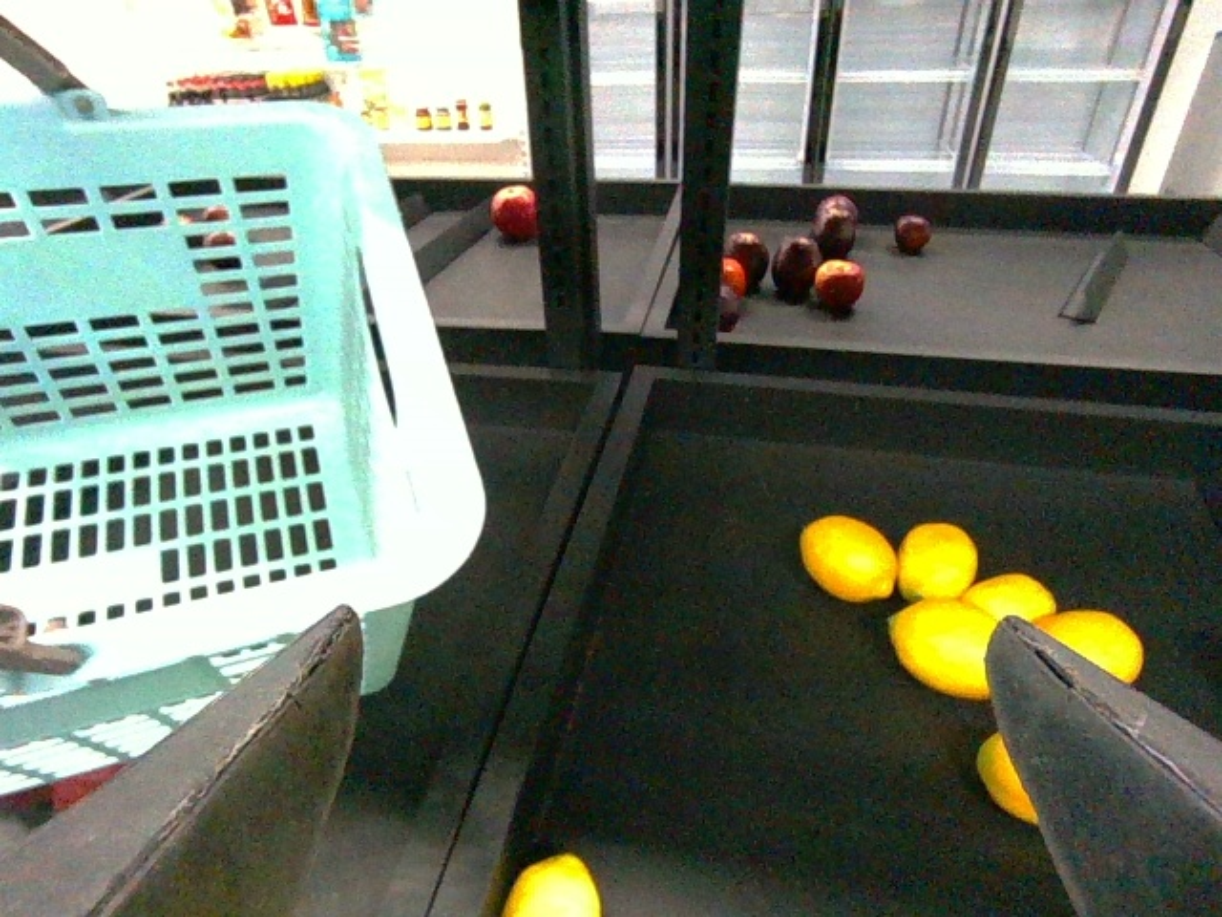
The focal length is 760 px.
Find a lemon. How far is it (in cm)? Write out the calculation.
Position in the image: (550, 889)
Opposite edges: (514, 884), (596, 884)
Apparent size = 596 - 514 = 82 px
True size ≈ 4.7 cm
Distance from the camera = focal length × true size / apparent size = 760 × 4.7 / 82 = 43.6 cm
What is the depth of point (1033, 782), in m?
0.091
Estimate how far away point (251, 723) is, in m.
0.076
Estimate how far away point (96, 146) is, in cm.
35.0
